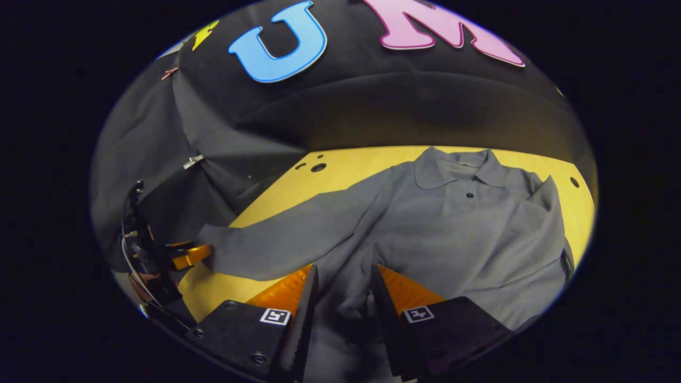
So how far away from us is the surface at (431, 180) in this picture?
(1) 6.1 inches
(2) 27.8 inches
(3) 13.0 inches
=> 3
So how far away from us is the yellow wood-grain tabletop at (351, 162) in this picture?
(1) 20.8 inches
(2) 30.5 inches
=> 1
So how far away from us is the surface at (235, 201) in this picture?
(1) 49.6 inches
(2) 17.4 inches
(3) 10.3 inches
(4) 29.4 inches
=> 4
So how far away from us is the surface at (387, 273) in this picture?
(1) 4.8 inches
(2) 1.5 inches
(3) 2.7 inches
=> 1
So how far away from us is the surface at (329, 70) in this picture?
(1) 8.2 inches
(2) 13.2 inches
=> 2
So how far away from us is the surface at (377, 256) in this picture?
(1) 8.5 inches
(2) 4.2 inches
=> 1
